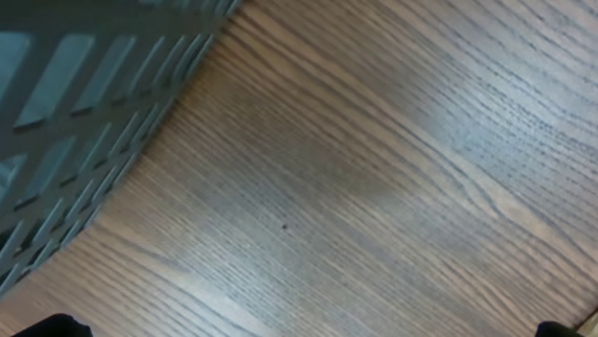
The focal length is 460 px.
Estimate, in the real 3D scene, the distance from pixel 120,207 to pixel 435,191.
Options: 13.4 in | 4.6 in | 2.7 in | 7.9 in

7.9 in

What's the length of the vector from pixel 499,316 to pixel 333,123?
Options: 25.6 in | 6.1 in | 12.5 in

6.1 in

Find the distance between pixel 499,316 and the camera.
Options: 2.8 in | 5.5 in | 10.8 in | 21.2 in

10.8 in

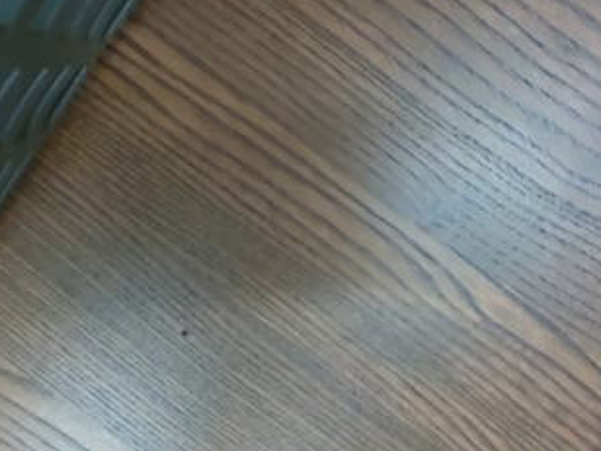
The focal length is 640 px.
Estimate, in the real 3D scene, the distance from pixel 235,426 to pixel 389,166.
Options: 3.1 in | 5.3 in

5.3 in

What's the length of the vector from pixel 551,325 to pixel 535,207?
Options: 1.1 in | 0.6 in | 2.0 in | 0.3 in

2.0 in

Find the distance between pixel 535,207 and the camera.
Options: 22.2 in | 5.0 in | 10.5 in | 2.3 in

10.5 in

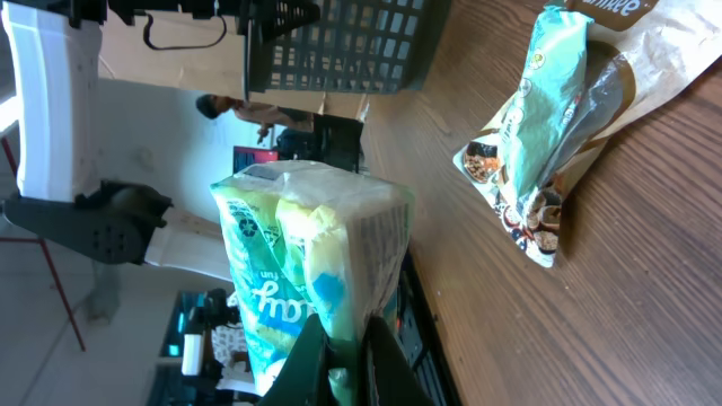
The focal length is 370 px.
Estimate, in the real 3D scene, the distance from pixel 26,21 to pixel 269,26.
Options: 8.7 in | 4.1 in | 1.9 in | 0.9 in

8.7 in

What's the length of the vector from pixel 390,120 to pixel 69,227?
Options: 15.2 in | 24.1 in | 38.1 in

24.1 in

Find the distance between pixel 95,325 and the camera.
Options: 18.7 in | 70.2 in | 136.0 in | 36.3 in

136.0 in

